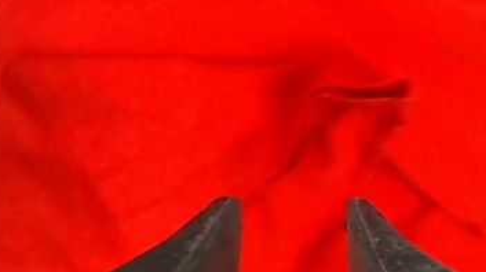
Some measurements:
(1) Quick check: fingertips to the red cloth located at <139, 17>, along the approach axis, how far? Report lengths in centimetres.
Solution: 11.0 cm or so.
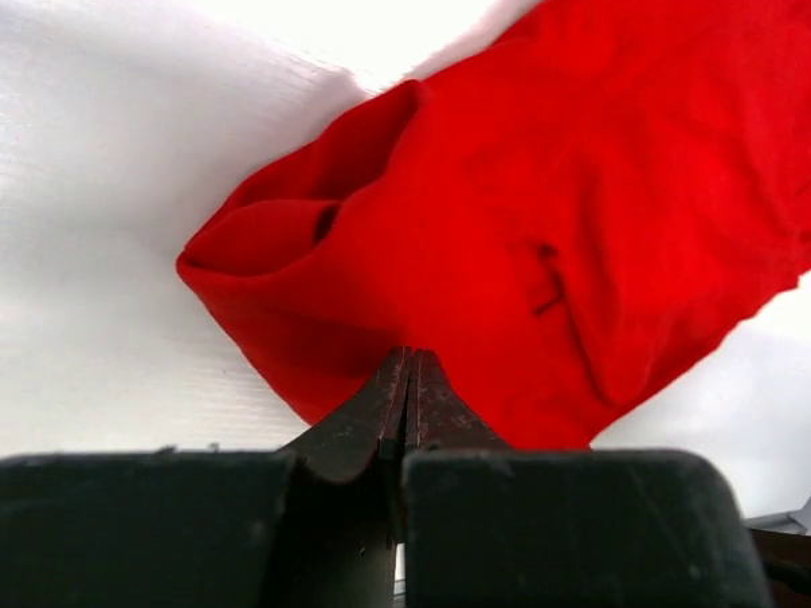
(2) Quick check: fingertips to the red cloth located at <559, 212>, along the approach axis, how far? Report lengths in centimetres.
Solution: 8.1 cm or so.
